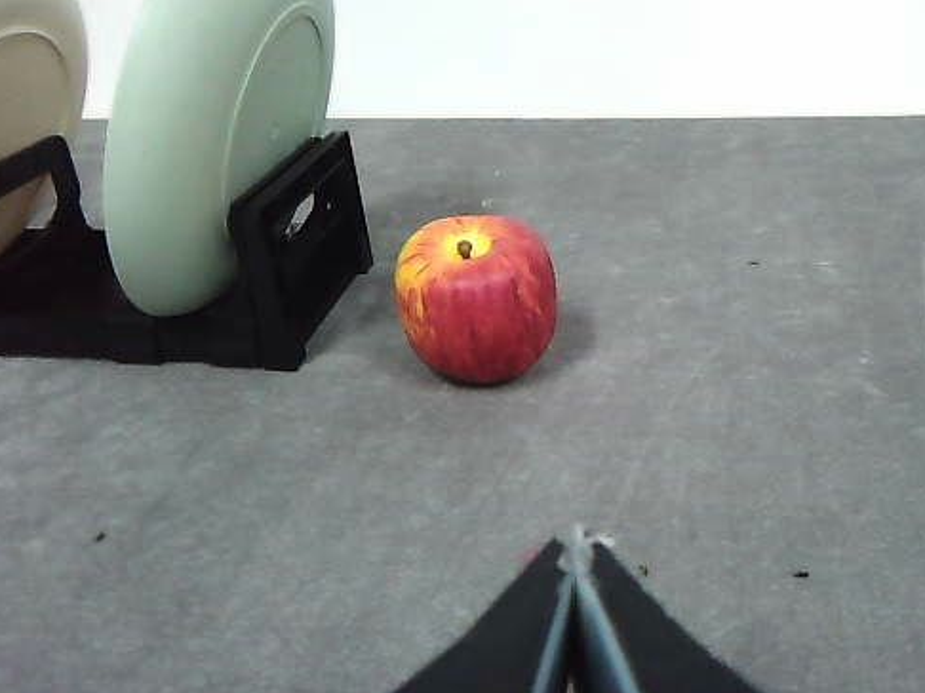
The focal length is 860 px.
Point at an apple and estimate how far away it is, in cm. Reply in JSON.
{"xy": [474, 275], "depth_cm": 35.0}
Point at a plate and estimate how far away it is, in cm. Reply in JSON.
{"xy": [223, 80], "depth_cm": 32.9}
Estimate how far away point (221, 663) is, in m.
0.261
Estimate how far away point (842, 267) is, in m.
0.472
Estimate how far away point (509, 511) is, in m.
0.314
